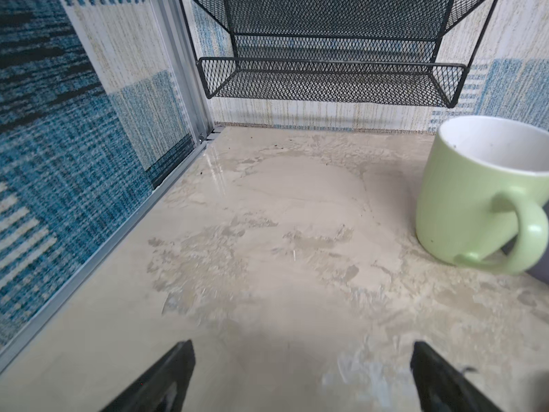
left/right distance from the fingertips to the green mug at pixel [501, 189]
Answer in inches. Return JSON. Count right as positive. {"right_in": 5.0}
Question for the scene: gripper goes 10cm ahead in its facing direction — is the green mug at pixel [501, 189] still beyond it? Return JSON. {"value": false}
